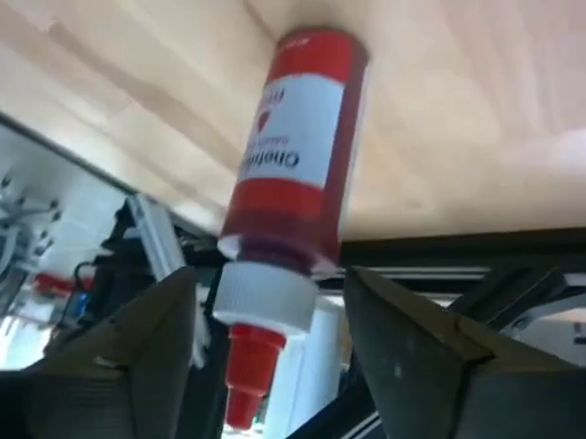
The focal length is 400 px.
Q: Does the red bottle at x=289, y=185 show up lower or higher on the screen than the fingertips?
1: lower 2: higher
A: 2: higher
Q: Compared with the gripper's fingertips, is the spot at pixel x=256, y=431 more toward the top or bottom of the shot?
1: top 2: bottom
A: 2: bottom
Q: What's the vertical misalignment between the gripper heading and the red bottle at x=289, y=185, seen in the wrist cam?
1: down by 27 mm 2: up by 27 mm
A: 2: up by 27 mm
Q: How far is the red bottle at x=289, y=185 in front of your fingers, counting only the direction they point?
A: 7 mm
